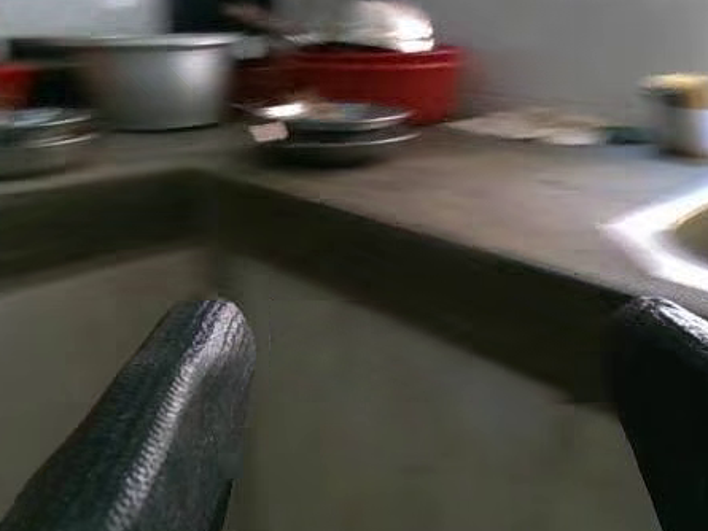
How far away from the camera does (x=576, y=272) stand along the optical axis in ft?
1.24

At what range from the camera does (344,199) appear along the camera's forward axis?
20.44 inches

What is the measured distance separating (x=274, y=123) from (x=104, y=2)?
628 mm

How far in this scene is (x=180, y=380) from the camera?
73 mm

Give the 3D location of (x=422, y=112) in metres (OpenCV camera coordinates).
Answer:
(0.096, -0.216, 0.912)

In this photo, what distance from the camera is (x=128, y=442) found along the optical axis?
6.3cm

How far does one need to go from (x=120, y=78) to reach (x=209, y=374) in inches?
33.19

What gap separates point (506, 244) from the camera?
42.6cm

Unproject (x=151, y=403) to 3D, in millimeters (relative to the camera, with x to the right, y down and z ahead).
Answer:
(-21, 14, 69)

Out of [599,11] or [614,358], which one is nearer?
[614,358]

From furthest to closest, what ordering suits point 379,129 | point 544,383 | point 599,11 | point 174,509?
1. point 599,11
2. point 379,129
3. point 544,383
4. point 174,509

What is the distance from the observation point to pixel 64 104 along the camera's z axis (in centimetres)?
98.0

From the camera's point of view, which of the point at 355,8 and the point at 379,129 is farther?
the point at 355,8

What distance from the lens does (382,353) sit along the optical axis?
52.5cm

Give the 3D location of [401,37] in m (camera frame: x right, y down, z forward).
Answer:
(0.064, -0.308, 0.874)

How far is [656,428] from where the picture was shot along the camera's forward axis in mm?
85

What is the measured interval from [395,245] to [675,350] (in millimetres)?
376

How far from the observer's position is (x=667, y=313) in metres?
0.09

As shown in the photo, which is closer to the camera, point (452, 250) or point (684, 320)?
point (684, 320)

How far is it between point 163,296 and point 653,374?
63.6 cm

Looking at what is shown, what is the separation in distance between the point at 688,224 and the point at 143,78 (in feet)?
2.17

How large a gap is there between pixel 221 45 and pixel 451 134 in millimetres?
340

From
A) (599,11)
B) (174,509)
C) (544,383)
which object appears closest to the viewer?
(174,509)
